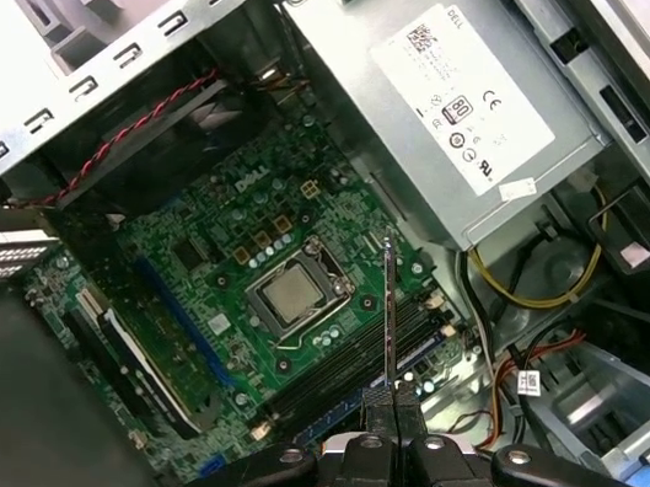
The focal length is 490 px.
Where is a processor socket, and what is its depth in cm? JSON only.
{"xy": [306, 287], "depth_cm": 34.4}
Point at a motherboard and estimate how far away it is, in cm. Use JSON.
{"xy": [219, 314], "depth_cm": 34.9}
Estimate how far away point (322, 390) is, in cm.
34.4
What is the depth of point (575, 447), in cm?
22.3
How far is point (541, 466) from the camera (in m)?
0.103
